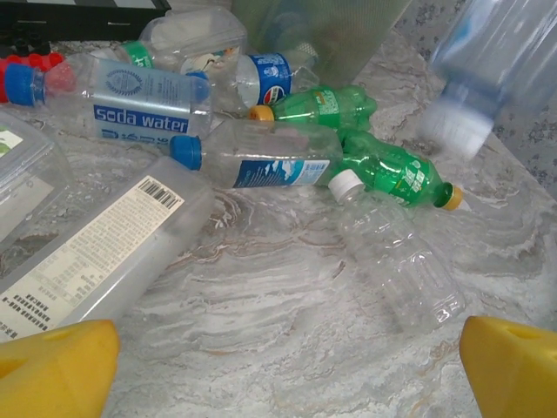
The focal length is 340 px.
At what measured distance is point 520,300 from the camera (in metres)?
0.401

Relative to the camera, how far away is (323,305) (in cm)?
30.3

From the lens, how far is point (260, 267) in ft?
0.987

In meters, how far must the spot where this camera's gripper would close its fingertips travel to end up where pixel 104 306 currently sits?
0.148

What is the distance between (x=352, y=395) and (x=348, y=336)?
46mm

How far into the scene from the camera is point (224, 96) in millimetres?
372

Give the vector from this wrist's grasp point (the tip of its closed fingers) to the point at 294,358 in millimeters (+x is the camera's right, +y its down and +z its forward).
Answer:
(8, 82, 176)

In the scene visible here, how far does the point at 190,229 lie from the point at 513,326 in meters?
0.210

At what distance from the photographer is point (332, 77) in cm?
47.0

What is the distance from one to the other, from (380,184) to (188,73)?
0.760ft

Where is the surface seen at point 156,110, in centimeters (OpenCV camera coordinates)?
(-10.7, -8.4, 28.8)

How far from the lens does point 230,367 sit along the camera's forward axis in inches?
9.80

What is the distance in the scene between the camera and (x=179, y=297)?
0.262 meters

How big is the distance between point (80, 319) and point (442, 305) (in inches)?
10.24

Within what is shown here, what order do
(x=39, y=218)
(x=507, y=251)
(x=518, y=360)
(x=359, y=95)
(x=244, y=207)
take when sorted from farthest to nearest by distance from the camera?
1. (x=507, y=251)
2. (x=359, y=95)
3. (x=244, y=207)
4. (x=39, y=218)
5. (x=518, y=360)

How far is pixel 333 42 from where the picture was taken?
41.4 centimetres

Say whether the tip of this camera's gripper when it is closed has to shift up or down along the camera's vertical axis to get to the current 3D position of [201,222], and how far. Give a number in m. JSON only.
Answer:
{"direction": "up", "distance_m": 0.025}

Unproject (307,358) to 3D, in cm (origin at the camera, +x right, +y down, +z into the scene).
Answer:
(2.0, 11.9, 27.3)

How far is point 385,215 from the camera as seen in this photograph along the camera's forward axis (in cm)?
30.9

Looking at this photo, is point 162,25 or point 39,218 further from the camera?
point 162,25

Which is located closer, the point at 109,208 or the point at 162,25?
the point at 109,208

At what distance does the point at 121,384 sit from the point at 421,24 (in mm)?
850

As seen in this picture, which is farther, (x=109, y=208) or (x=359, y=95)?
(x=359, y=95)

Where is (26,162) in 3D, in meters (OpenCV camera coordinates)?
(-0.160, -0.029, 0.210)

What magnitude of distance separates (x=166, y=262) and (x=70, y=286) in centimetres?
6.4

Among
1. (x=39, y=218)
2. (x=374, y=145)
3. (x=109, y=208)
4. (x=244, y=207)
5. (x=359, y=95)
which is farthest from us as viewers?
(x=359, y=95)

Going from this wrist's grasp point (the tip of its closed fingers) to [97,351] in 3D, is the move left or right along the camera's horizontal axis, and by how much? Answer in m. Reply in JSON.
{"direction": "left", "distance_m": 0.048}
